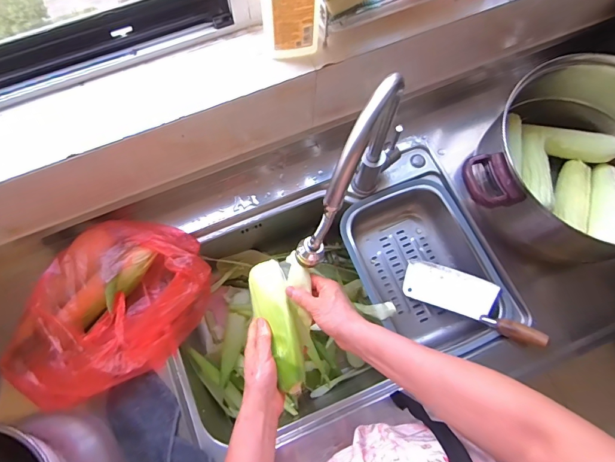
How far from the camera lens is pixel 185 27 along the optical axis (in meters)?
0.65

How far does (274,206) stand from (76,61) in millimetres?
432

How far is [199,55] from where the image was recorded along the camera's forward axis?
658 millimetres

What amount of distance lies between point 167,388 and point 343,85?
2.321 feet

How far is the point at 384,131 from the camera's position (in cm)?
62.4

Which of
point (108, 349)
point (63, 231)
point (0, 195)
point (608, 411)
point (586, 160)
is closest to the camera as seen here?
point (108, 349)

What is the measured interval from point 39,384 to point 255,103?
2.045 ft

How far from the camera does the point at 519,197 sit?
61.3cm

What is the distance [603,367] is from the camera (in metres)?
1.35

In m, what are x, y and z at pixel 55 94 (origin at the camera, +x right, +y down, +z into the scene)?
(-0.426, -0.231, 0.633)

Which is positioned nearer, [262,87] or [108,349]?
[108,349]

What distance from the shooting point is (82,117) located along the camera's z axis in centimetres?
65.4

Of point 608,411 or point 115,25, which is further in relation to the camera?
point 608,411

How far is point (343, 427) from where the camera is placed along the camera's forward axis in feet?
2.28

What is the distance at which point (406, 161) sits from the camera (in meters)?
0.84

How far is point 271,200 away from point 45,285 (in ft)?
1.42

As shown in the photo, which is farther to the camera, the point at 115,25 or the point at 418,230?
the point at 418,230

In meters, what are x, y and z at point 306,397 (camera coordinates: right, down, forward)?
(-0.004, 0.355, 0.826)

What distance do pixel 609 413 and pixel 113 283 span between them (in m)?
1.57

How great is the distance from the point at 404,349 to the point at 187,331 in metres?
0.44

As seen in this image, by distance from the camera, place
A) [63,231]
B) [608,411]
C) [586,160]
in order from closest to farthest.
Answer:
[586,160] < [63,231] < [608,411]

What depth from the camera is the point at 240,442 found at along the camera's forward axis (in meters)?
0.47

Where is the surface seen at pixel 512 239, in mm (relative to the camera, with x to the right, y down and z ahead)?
(369, 15, 715)
